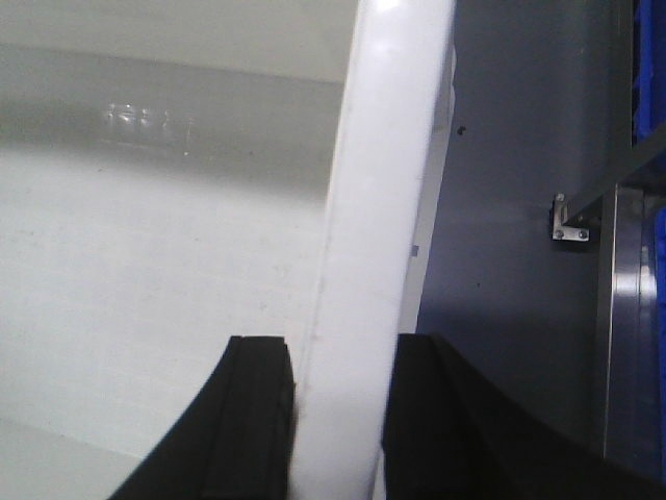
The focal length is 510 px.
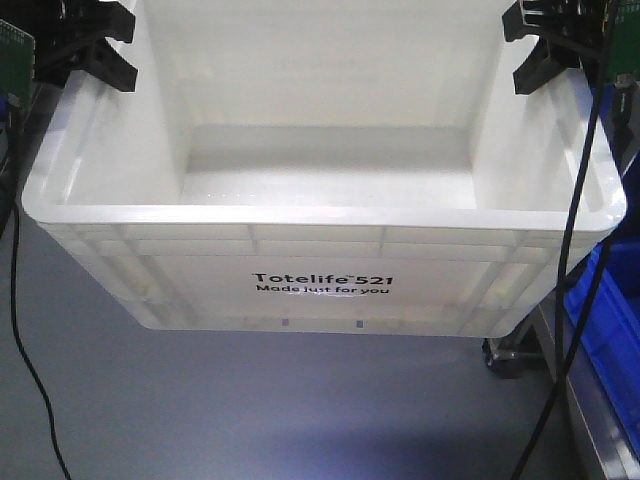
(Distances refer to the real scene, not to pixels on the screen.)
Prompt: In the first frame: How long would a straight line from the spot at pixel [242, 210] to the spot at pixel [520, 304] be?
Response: 95.3 cm

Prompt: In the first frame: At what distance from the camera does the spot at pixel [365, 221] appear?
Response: 9.8 cm

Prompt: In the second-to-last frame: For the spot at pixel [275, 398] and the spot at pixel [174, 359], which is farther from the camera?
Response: The spot at pixel [174, 359]

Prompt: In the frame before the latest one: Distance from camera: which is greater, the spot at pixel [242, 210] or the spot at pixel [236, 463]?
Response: The spot at pixel [242, 210]

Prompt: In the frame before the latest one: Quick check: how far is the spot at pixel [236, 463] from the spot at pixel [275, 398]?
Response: 1.7 cm

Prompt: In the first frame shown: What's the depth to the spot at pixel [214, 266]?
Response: 32.4 cm

